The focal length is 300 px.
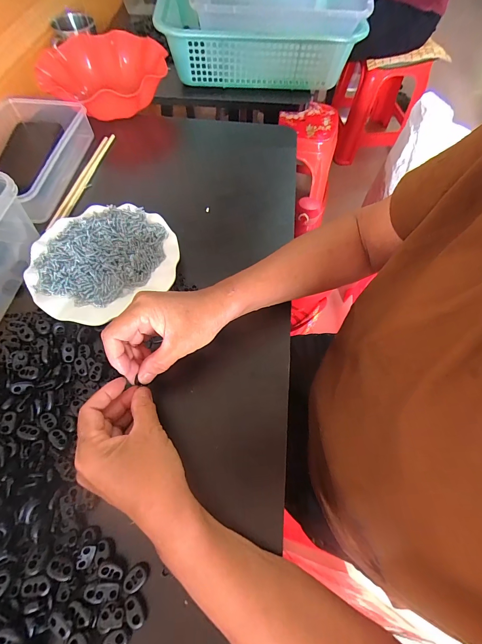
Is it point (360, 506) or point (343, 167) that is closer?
point (360, 506)

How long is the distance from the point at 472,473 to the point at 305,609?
0.15 m

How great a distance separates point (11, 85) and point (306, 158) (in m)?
0.95

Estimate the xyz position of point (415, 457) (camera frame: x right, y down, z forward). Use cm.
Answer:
(12.1, 9.4, 21.1)

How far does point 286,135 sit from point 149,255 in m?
0.35

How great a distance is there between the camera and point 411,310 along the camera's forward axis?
25.4cm

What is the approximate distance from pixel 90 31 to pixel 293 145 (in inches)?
20.01

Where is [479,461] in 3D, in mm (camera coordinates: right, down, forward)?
(134, 78, 171)

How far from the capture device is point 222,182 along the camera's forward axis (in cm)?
54.8

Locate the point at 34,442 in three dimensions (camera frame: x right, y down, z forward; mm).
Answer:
(-197, 114, 289)

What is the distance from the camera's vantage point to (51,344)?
34.2cm

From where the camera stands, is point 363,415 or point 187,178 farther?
point 187,178

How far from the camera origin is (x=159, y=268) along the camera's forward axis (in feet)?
1.28

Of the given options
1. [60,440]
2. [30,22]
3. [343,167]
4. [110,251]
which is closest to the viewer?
[60,440]

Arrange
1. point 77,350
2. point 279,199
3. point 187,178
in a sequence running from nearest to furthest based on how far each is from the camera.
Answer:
point 77,350 < point 279,199 < point 187,178

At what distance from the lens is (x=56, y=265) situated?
382mm

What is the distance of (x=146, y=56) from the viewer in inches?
23.21

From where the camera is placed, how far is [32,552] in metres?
0.25

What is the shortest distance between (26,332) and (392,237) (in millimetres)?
412

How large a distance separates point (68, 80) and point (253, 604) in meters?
0.84

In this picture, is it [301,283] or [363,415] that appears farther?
[301,283]

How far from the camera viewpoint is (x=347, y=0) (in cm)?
65.2

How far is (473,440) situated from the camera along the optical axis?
0.579 ft
